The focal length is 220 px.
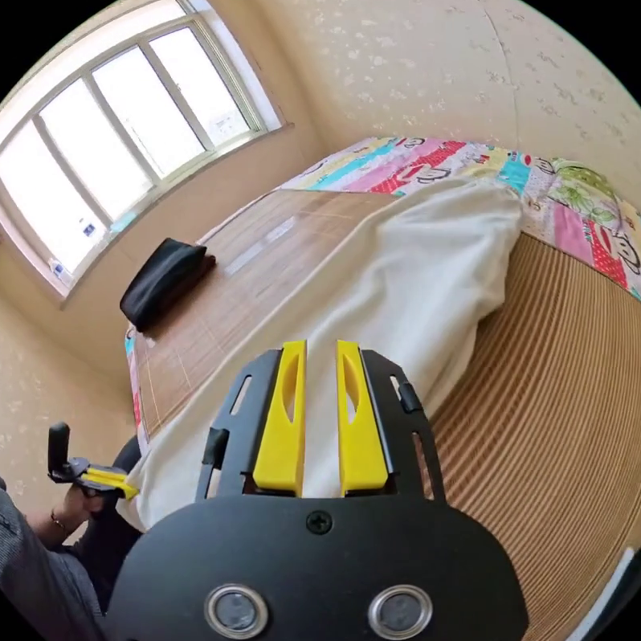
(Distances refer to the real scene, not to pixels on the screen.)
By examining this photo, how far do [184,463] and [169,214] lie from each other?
1406 millimetres

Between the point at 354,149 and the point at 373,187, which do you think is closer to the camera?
the point at 373,187

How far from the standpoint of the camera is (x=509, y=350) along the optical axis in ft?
0.802

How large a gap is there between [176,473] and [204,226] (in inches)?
55.56

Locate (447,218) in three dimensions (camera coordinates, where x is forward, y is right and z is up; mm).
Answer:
(407, 262, 218)

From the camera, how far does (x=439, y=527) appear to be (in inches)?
1.38

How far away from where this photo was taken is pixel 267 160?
1.349m

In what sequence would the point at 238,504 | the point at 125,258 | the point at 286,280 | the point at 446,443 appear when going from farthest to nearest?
the point at 125,258 > the point at 286,280 > the point at 446,443 > the point at 238,504

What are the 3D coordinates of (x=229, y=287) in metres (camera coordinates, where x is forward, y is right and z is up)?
(0.596, -0.251, 0.094)

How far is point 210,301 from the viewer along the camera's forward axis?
59.2 centimetres

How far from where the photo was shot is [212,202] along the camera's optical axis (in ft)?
4.150

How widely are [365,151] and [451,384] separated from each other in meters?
1.277

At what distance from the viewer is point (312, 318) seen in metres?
0.400

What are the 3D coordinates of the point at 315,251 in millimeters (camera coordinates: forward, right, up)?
(548, -13, 172)

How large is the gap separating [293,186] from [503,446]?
1.160 m

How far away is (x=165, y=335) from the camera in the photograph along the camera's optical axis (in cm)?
58.6

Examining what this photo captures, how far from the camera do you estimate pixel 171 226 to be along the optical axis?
3.805 feet

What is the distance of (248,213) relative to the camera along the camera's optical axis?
95.8 cm

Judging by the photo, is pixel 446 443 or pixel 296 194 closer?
pixel 446 443

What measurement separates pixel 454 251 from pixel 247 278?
0.490 metres

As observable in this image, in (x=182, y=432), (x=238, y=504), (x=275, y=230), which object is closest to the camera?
(x=238, y=504)

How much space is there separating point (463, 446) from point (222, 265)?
779 mm
